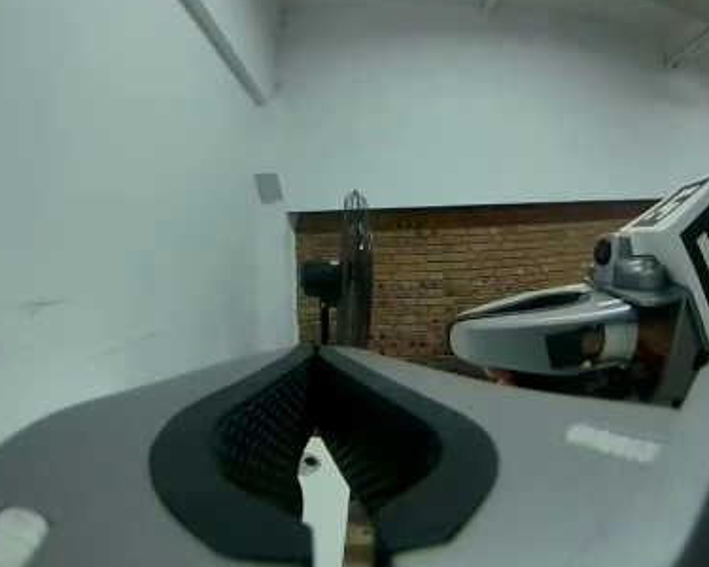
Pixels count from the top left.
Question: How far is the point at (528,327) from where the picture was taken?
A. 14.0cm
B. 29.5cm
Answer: A

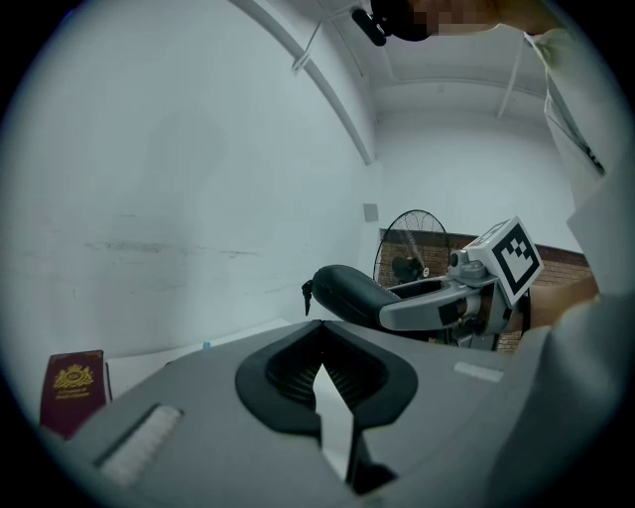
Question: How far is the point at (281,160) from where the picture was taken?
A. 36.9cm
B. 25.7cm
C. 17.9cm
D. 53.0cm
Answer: D

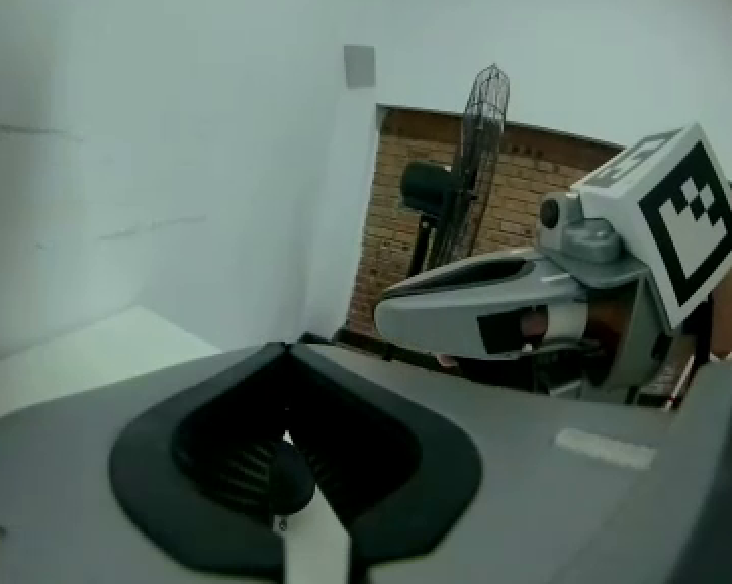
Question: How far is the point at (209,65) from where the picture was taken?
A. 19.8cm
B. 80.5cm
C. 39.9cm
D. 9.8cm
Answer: C

